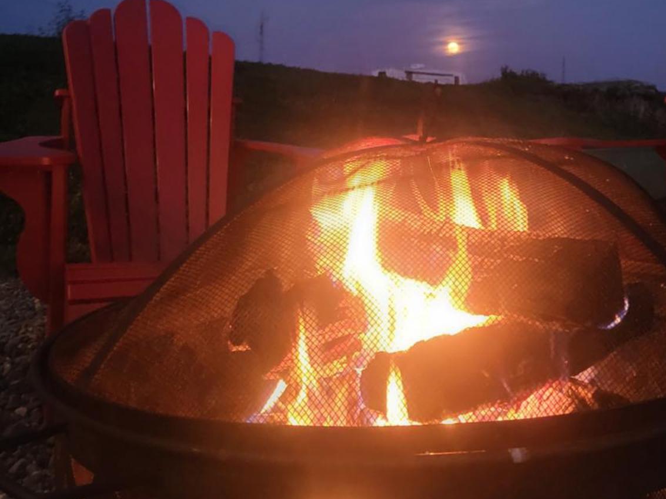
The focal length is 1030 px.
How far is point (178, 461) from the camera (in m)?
0.995
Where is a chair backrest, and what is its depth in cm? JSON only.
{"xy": [148, 128], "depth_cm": 234.9}
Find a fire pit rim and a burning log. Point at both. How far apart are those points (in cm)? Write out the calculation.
Fire pit rim: at (384, 437), depth ~ 97.0 cm
Burning log: at (495, 360), depth ~ 119.3 cm
Gap across the image ~ 11.8 cm
Depth gap = 119.3 - 97.0 = 22.3 cm
Straight-line distance = sqrt(gap across the image**2 + depth gap**2) = sqrt(11.8**2 + 22.3**2) = 25.2 cm
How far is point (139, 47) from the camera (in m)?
2.365
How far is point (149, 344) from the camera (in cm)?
125.1
